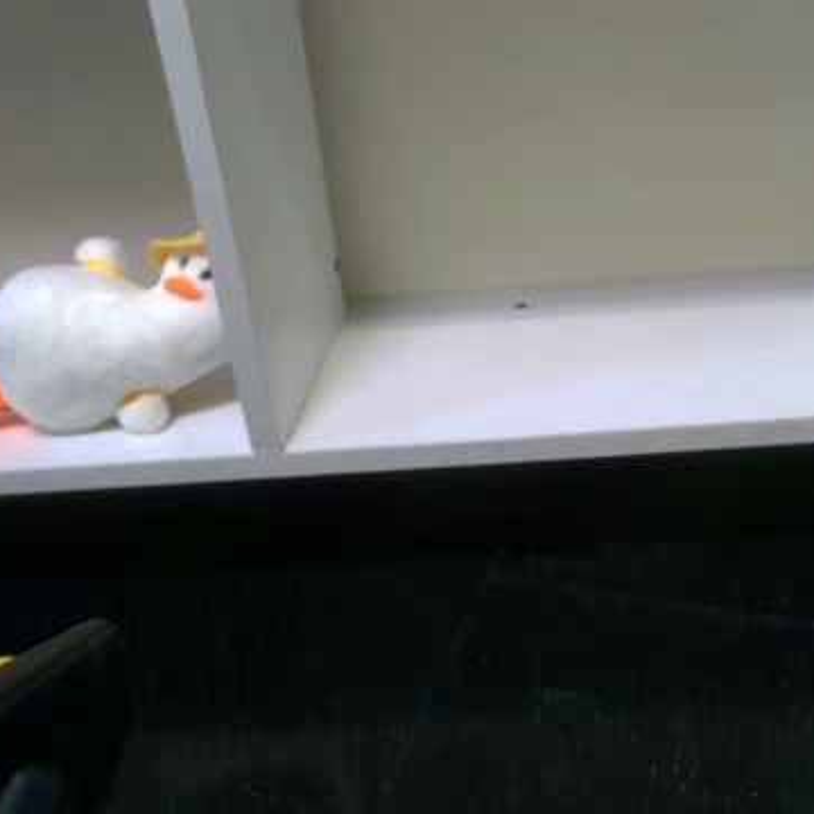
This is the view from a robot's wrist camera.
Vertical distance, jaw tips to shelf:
8.7 cm
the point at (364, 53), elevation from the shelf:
14.5 cm
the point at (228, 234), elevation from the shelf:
9.5 cm
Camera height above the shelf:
16.2 cm
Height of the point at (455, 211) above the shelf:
5.2 cm
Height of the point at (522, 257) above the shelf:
2.0 cm
